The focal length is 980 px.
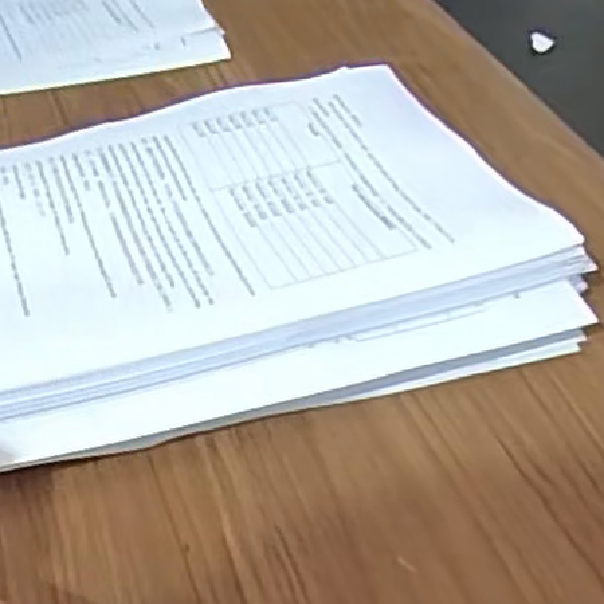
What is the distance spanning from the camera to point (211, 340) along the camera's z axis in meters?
0.425

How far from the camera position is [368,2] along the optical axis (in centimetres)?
75.2

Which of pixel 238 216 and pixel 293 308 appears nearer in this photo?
pixel 293 308

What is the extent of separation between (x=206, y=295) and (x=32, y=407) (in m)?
0.094

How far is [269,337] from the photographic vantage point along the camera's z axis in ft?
1.413

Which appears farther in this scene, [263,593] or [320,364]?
[320,364]

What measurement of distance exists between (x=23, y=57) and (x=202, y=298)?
0.366m

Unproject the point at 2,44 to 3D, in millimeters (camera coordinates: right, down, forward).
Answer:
(-227, -195, 717)

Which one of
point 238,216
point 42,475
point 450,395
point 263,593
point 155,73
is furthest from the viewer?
point 155,73

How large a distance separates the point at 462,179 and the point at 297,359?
0.147 m

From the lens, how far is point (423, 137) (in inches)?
21.74

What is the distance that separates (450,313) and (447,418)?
0.051 m

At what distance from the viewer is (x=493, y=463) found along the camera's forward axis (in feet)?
1.345

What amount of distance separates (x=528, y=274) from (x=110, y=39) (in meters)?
0.395

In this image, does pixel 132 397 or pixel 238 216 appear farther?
pixel 238 216

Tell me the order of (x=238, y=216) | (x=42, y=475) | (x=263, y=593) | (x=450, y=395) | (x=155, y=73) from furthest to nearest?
1. (x=155, y=73)
2. (x=238, y=216)
3. (x=450, y=395)
4. (x=42, y=475)
5. (x=263, y=593)

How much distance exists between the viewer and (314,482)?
15.90 inches

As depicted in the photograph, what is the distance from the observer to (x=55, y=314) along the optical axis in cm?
43.8

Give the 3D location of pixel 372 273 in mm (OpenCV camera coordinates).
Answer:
(32, -14, 457)

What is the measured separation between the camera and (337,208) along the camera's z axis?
1.662 ft

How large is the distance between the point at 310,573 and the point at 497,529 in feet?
0.244

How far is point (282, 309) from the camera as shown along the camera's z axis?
0.439 metres

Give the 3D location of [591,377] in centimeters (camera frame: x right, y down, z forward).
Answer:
(12.8, 3.3, 45.0)
